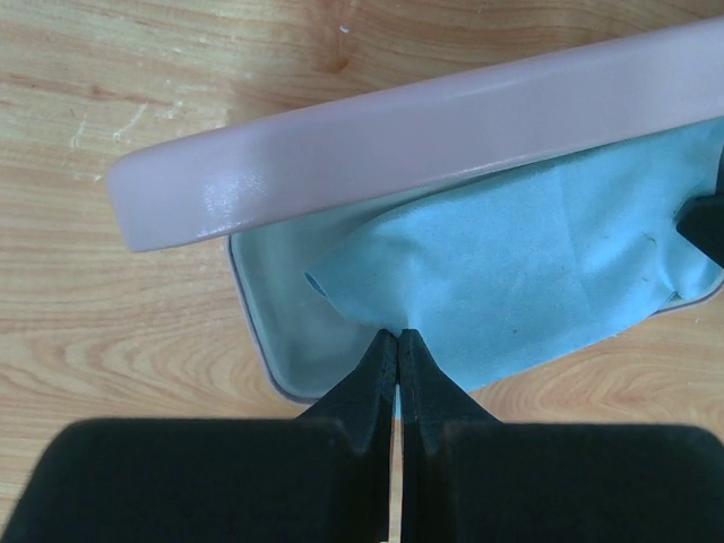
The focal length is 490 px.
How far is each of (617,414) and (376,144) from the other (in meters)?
0.176

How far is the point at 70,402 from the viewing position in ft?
0.553

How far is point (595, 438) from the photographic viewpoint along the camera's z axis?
0.103ft

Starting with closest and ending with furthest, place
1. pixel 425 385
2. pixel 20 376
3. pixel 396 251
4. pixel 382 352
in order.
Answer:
1. pixel 425 385
2. pixel 382 352
3. pixel 396 251
4. pixel 20 376

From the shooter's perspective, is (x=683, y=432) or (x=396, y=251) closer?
(x=683, y=432)

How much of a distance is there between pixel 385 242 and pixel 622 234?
7.9 centimetres

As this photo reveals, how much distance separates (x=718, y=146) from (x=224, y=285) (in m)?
0.161

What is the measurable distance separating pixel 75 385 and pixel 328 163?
0.141m

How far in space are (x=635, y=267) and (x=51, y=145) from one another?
0.181 m

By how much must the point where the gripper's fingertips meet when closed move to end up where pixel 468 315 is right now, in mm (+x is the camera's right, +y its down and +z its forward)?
(23, -6, 9)

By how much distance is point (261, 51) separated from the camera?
0.460 ft

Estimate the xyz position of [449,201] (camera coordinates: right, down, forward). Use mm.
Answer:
(27, -21, 147)

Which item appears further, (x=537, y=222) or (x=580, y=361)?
(x=580, y=361)

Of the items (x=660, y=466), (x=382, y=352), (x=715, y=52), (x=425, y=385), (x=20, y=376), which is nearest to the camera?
(x=660, y=466)

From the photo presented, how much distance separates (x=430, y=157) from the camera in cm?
7.2

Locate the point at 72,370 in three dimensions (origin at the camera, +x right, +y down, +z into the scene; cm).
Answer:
(-9.3, 3.2, 16.5)

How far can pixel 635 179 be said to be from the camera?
0.485 feet

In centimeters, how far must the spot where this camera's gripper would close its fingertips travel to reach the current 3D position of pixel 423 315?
1.1

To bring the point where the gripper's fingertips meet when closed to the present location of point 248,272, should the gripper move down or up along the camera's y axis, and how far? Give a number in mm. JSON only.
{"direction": "up", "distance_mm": 20}

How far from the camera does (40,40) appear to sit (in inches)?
5.34

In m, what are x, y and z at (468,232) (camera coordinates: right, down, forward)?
(0.033, -0.012, 0.150)

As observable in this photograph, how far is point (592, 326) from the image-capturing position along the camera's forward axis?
0.159 m

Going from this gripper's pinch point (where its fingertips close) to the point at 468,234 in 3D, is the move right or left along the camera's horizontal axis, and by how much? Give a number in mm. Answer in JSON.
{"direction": "right", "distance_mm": 21}

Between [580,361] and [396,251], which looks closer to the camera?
[396,251]

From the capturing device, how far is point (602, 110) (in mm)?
72

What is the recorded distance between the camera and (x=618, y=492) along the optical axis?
2.9cm

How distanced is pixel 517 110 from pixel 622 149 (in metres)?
0.097
